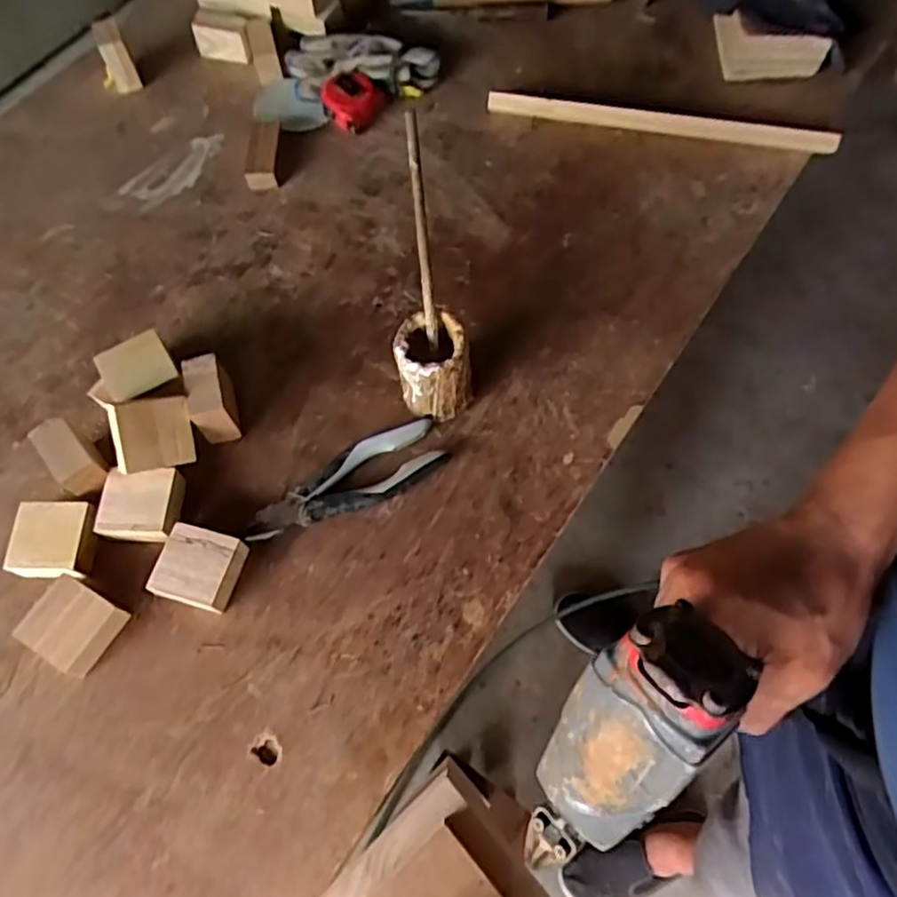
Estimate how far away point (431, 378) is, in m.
0.58
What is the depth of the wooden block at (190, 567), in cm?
58.4
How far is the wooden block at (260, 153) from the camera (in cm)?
76.1
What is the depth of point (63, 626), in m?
0.54
